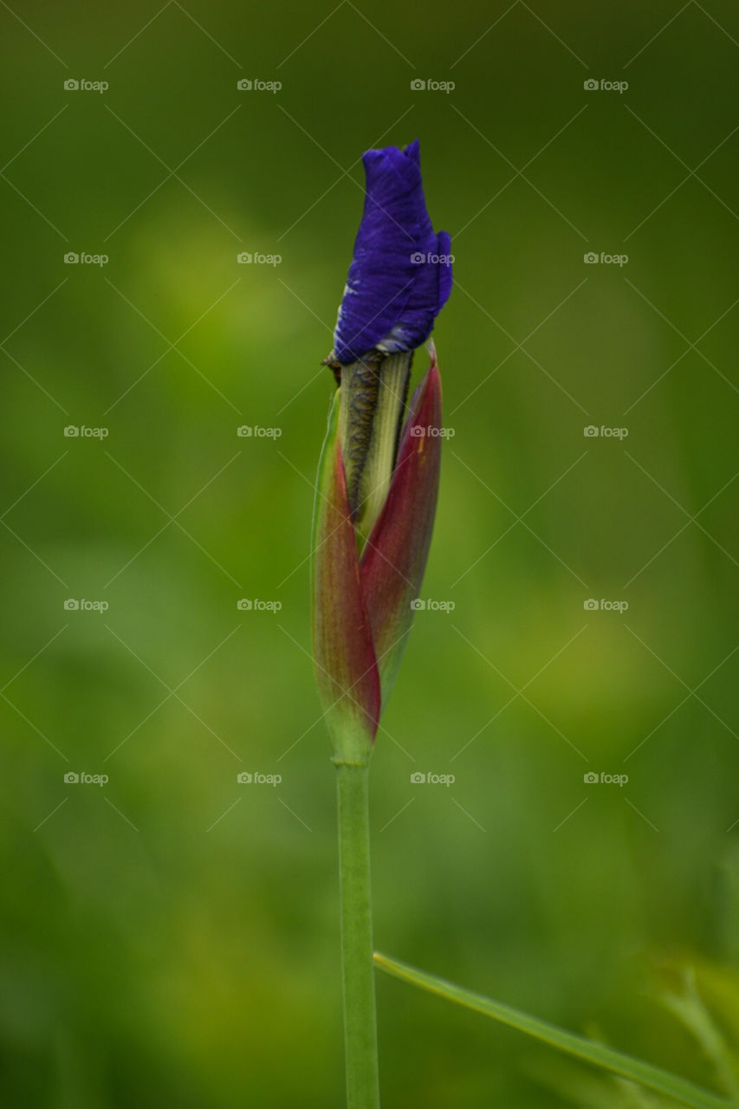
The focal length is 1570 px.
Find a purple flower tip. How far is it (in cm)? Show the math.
Position in the image: (393, 263)
Edges: (384, 349), (411, 143)
Size in the image = √((411 - 384)² + (349 - 143)²) = 208 px
Actual size ≈ 2.8 cm
Distance from the camera = focal length × actual size / size in the image = 1570 × 2.8 / 208 = 21.1 cm
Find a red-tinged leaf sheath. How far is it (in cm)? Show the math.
Position in the image: (340, 616)
Edges: (336, 392), (353, 762)
Size in the image = √((353 - 336)² + (762 - 392)²) = 370 px
Actual size ≈ 5.0 cm
Distance from the camera = focal length × actual size / size in the image = 1570 × 5.0 / 370 = 21.2 cm
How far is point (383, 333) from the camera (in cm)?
21.1
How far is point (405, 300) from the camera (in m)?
0.21
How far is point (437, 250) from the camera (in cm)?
21.3
